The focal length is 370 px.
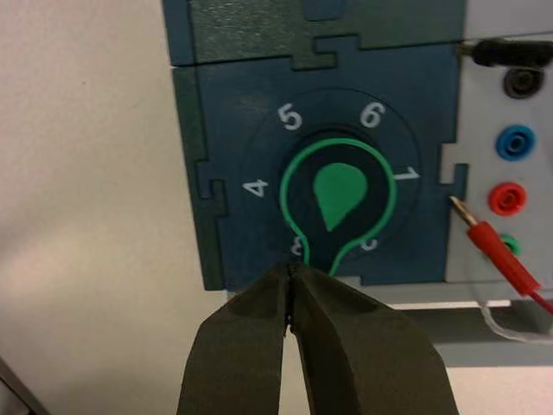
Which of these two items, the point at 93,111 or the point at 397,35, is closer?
the point at 397,35

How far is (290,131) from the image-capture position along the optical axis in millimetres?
146

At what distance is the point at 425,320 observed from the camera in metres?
0.180

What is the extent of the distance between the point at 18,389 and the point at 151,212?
31.7 cm

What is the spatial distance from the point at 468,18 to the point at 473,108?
3.2 cm

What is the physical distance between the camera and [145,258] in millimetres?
266

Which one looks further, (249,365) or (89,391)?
(89,391)

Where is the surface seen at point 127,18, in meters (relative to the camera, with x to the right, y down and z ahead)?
(-0.089, -0.113, 0.215)

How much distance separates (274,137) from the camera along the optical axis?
147 millimetres

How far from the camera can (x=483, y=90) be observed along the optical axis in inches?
5.42

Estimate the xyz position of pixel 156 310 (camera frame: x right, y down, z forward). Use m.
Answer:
(-0.092, 0.079, 0.279)

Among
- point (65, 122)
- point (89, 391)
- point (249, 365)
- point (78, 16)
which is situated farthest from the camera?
point (89, 391)

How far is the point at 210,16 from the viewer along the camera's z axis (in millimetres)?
135

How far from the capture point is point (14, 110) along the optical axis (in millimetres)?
236

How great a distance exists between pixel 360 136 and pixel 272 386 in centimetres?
10.4

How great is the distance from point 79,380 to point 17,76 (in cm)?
24.4

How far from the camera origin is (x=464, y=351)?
0.174 m
